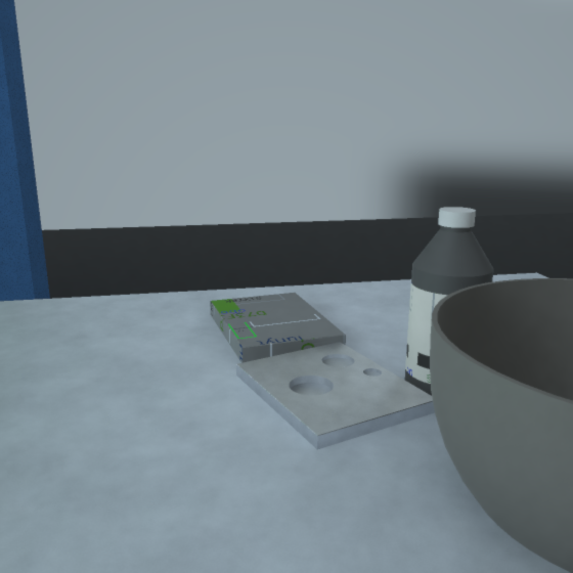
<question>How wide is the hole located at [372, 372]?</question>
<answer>1.7 cm</answer>
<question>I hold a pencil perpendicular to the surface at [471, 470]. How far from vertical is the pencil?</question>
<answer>71 degrees</answer>
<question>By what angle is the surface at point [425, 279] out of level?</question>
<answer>90 degrees</answer>
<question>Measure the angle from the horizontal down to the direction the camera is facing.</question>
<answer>17 degrees</answer>
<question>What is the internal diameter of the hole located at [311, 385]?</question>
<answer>4.0 cm</answer>
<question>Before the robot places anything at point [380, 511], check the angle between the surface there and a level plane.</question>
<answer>0 degrees</answer>
